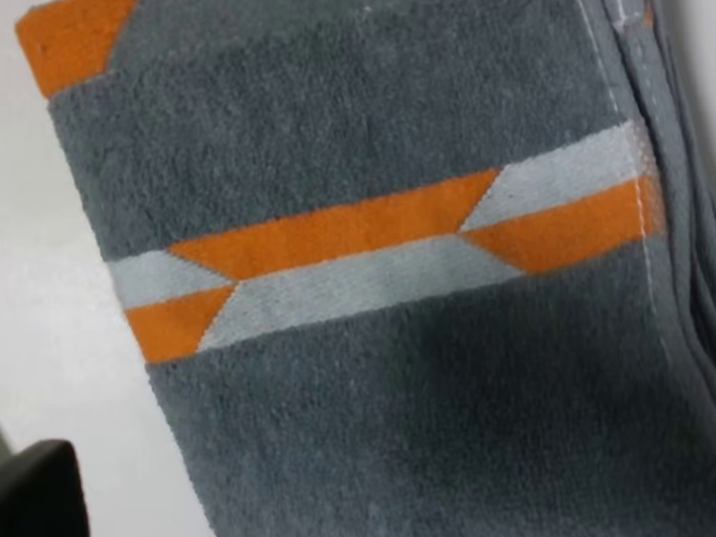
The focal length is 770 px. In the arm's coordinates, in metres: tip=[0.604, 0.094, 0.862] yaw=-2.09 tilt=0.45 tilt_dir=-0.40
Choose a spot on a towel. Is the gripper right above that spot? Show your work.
Towel: pixel (450, 325)
Going straight down, the gripper lands at: (405, 425)
Offset right in the picture ≈ 0.012 m
Offset up in the picture ≈ 0.026 m
Picture right, in the arm's axes = (cos(yaw), sin(yaw)) = (cos(-2.09), sin(-2.09)) = (-0.496, -0.868)
Picture up, in the arm's axes = (-sin(yaw), cos(yaw)) = (0.868, -0.496)
Move = offset right * picture right + offset up * picture up = 0.012 * (-0.496, -0.868) + 0.026 * (0.868, -0.496) = (0.017, -0.023) m
Goal = tip + move = (0.604, 0.094) + (0.017, -0.023) = (0.621, 0.071) m
Distance to move = sqrt(0.017^2 + (-0.023)^2) = 0.029 m
Lined up (within 0.02 m)? 0.029 >= 0.02, so no
